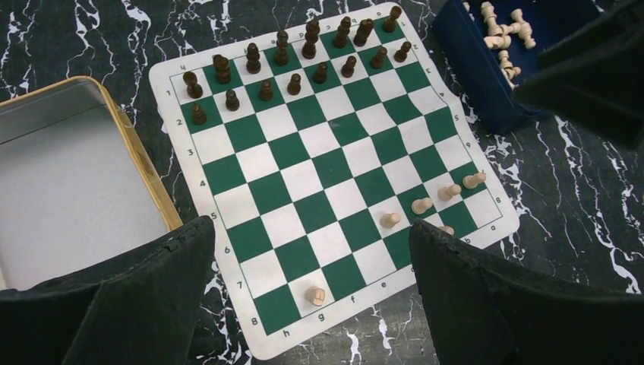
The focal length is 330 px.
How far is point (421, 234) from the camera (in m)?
0.13
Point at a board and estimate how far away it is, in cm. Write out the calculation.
Pixel: (314, 161)
Edges: (260, 36), (390, 295)
Size in pixels = sqrt((390 - 260)**2 + (295 - 36)**2) = 290 px
Real size ~ 33.3 cm
Distance = focal length * real size / size in pixels = 330 * 33.3 / 290 = 37.9 cm
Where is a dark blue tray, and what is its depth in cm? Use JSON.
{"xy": [555, 17], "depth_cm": 46.2}
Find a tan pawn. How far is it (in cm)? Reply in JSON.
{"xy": [389, 220], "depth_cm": 34.1}
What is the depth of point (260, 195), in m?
0.35
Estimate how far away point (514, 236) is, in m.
0.38
